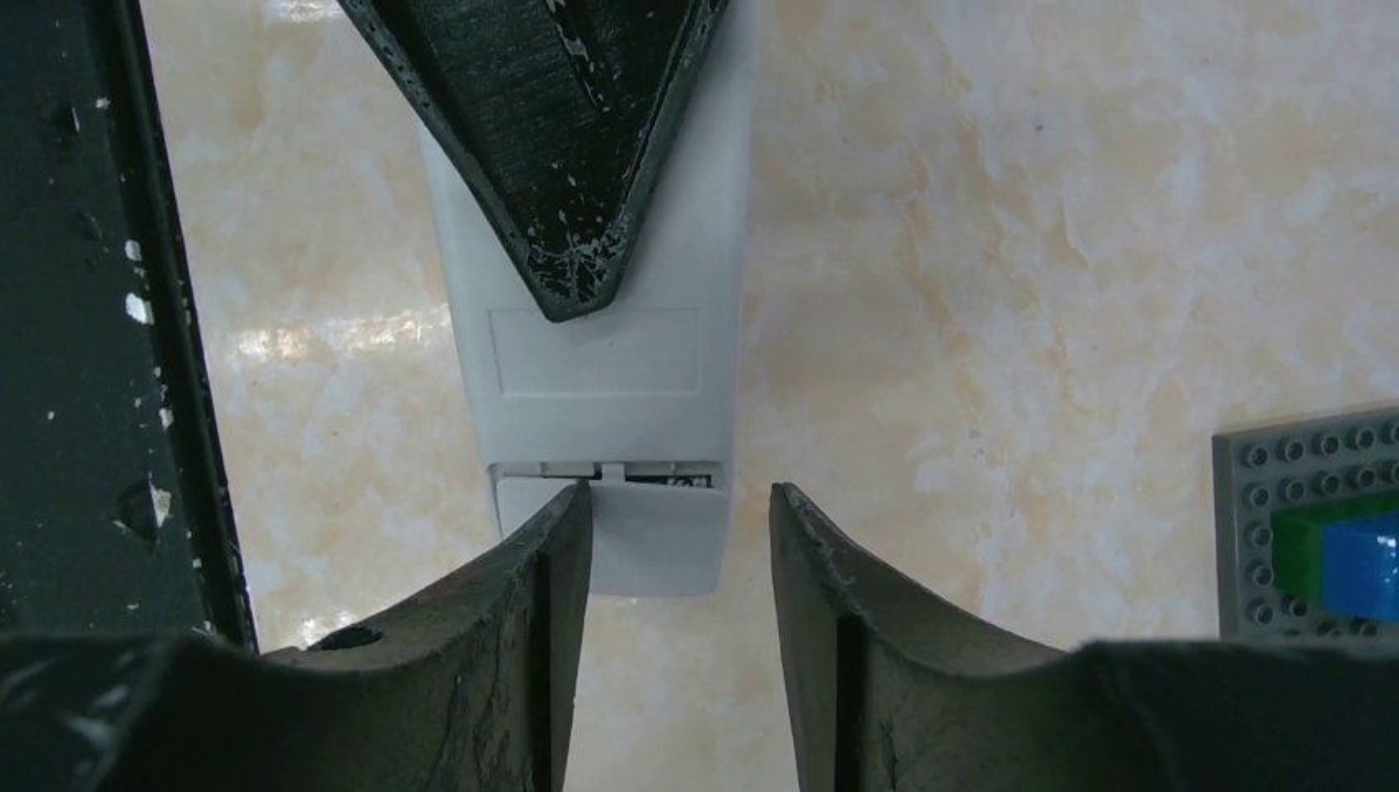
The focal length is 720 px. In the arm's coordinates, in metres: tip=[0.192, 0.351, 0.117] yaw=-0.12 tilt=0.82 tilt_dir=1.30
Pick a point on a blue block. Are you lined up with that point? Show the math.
Blue block: at (1361, 540)
Going straight down, the gripper lands at: (680, 499)
Error right in the picture: about 0.253 m
Error up in the picture: about -0.032 m
Picture right, in the arm's axes = (cos(yaw), sin(yaw)) = (cos(-0.12), sin(-0.12)) = (0.993, -0.120)
Picture up, in the arm's axes = (-sin(yaw), cos(yaw)) = (0.120, 0.993)
Move = error right * picture right + error up * picture up = 0.253 * (0.993, -0.120) + (-0.032) * (0.120, 0.993) = (0.247, -0.062) m
Target = tip + move = (0.192, 0.351) + (0.247, -0.062) = (0.439, 0.289) m
Distance to move = sqrt(0.247^2 + (-0.062)^2) = 0.255 m
Lined up (within 0.02 m)? 0.255 >= 0.02, so no
